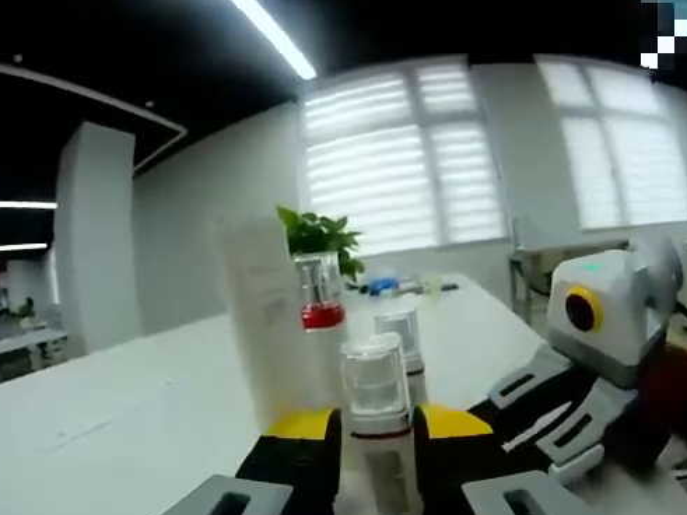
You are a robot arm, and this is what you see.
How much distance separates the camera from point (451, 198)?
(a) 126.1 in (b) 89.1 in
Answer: (b)
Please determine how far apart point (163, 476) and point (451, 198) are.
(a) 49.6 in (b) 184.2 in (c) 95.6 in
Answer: (c)
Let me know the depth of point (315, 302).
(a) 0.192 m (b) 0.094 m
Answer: (a)
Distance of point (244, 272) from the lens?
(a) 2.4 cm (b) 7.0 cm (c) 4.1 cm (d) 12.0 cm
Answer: (d)
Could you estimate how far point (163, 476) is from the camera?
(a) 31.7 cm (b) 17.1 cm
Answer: (b)
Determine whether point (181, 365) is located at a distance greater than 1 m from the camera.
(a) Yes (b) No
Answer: (b)
